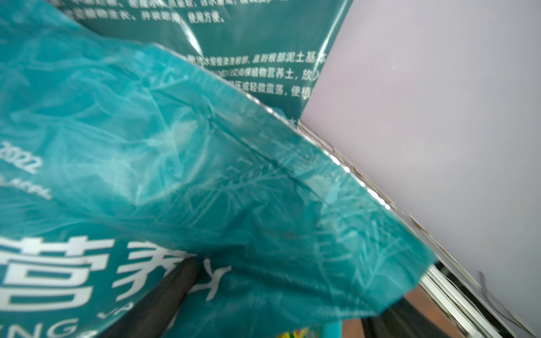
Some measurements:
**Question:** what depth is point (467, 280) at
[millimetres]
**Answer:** 275 millimetres

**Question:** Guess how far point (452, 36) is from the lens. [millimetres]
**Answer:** 199 millimetres

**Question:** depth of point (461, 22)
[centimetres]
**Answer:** 19.1 centimetres

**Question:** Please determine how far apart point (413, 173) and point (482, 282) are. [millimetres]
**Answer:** 176 millimetres

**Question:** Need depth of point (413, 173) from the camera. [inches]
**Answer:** 11.5 inches

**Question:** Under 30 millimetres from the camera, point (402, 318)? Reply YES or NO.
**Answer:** NO

